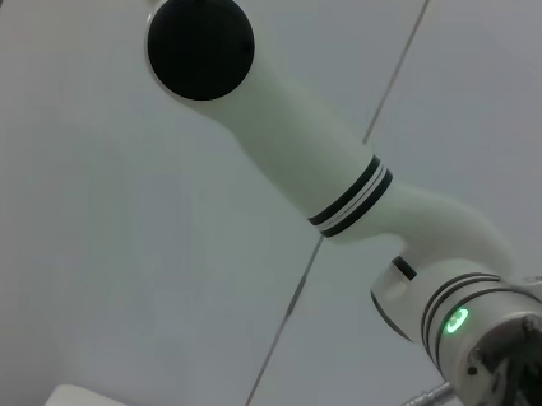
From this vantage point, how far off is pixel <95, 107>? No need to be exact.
68 cm.
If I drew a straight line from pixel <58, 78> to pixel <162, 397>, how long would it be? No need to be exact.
31 cm.
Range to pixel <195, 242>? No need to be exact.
71 cm.
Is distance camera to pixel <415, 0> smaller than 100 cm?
Yep.
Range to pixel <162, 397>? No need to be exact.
72 cm.
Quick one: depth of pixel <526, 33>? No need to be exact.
73 cm.
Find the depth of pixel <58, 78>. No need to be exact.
68 cm.
